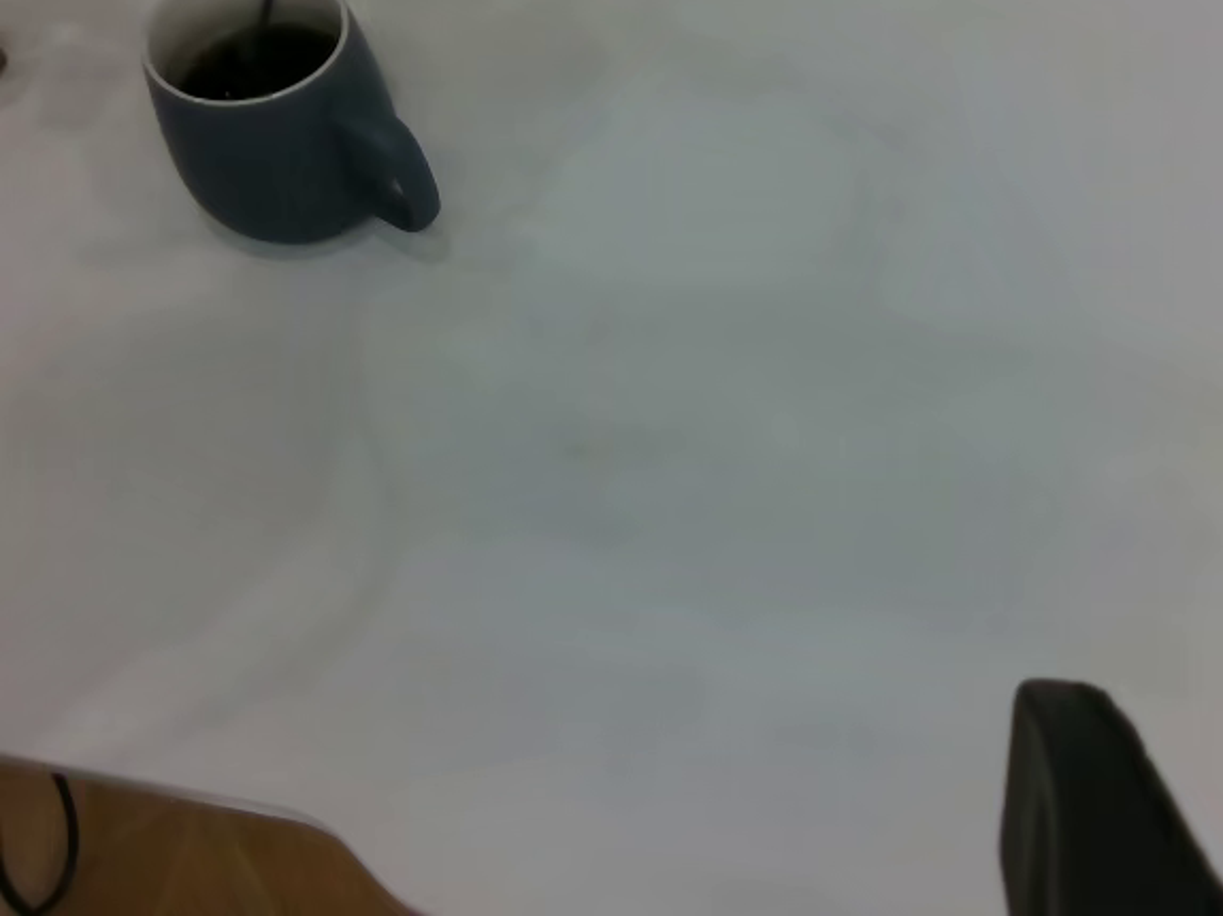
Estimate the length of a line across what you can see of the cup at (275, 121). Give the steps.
True span ≈ 9.2 cm
Edge pixels: (178, 170), (378, 70)
Span in the image = sqrt((378 - 178)^2 + (170 - 70)^2) = 224 px
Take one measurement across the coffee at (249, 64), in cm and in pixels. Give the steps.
True span ≈ 6.5 cm
Edge pixels: (184, 77), (335, 47)
Span in the image = sqrt((335 - 184)^2 + (77 - 47)^2) = 154 px
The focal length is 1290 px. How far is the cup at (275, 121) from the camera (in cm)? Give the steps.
Depth = focal length * true span / span in the image = 1290 * 9.2 / 224 = 53.0 cm
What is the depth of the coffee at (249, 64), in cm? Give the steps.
Depth = focal length * true span / span in the image = 1290 * 6.5 / 154 = 54.4 cm
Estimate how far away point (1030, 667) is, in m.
0.488
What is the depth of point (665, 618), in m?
0.495
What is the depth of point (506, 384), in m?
0.547
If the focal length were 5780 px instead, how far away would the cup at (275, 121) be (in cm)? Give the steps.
Depth = focal length * true span / span in the image = 5780 * 9.2 / 224 = 237.4 cm
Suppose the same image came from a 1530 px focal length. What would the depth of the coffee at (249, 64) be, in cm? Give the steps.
Depth = focal length * true span / span in the image = 1530 * 6.5 / 154 = 64.6 cm
